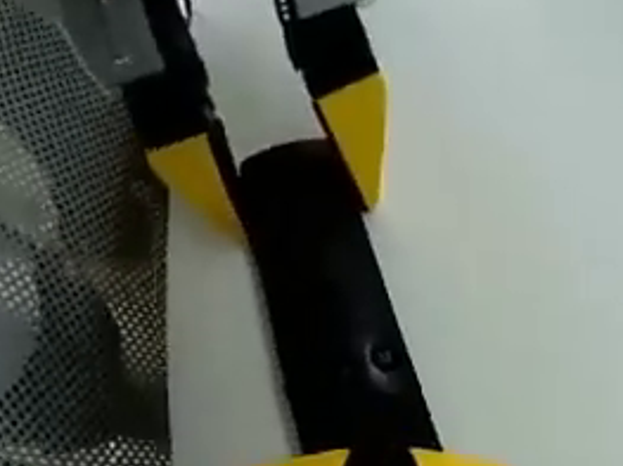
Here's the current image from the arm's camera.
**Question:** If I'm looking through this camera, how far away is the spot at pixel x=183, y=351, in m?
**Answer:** 0.17 meters

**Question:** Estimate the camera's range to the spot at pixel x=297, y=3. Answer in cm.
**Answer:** 13 centimeters

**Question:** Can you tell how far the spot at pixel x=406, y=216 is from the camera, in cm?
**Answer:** 18 centimeters

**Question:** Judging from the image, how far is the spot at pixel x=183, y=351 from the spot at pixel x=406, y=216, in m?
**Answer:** 0.09 meters

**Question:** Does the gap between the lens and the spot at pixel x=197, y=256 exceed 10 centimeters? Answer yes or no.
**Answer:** yes

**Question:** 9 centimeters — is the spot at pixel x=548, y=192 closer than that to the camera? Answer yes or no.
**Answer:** no

